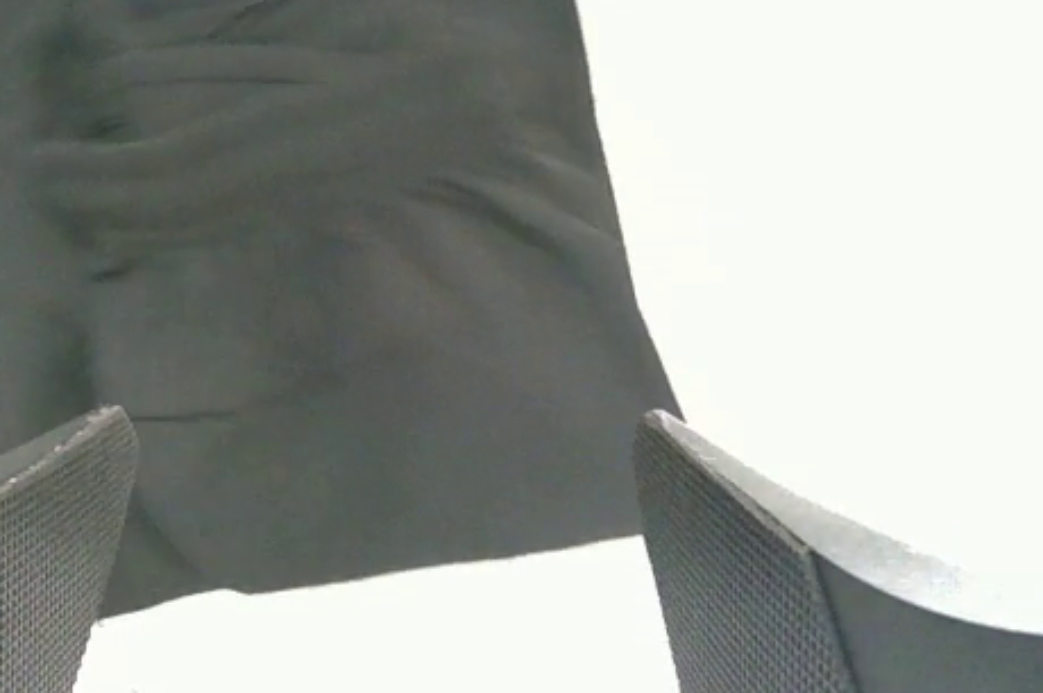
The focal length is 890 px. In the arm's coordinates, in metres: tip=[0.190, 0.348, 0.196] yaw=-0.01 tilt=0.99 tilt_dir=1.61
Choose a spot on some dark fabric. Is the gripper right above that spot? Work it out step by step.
Dark fabric: pixel (232, 161)
Spot straight below the gripper: (438, 427)
Gap right in the picture ~ -0.080 m
Gap up in the picture ~ 0.102 m
Picture right, in the arm's axes = (cos(yaw), sin(yaw)) = (cos(-0.01), sin(-0.01)) = (1.000, -0.010)
Picture up, in the arm's axes = (-sin(yaw), cos(yaw)) = (0.010, 1.000)
Move = gap right * picture right + gap up * picture up = -0.080 * (1.000, -0.010) + 0.102 * (0.010, 1.000) = (-0.079, 0.103) m
New position = tip + move = (0.190, 0.348) + (-0.079, 0.103) = (0.111, 0.451) m
Distance to move = sqrt((-0.079)**2 + 0.103**2) = 0.130 m
Lined up (within 0.02 m)? 0.130 >= 0.02, so no
